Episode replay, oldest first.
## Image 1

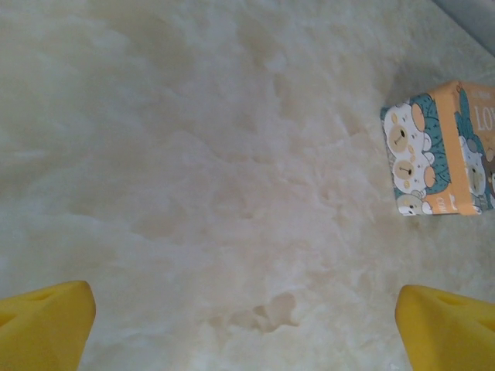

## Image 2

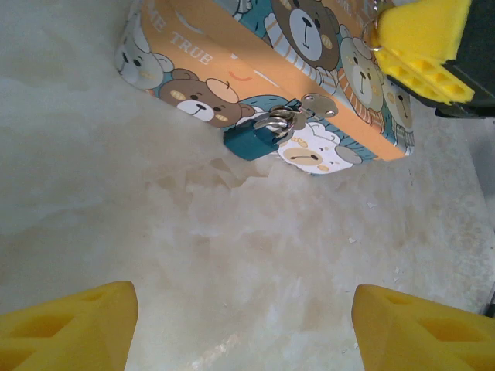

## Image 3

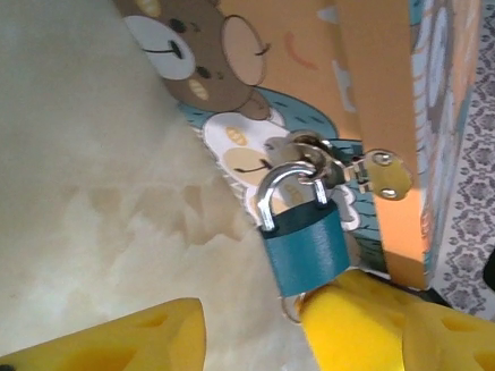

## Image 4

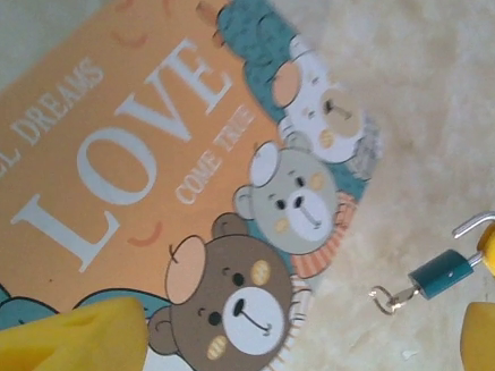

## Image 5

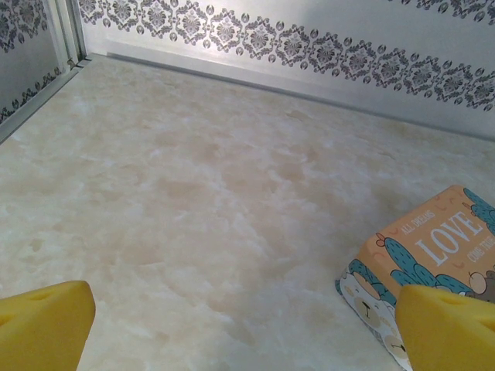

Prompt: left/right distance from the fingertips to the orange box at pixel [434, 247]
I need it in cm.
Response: 16.5 centimeters right

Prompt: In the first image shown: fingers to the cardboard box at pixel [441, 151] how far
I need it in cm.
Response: 28.3 centimeters

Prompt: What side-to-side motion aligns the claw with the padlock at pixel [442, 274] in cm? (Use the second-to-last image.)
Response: 6.1 centimeters right

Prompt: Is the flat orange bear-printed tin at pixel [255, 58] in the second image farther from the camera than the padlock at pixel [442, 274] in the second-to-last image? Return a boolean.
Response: false

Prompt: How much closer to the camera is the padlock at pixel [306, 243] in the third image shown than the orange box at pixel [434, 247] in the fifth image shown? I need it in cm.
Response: 13.2 centimeters

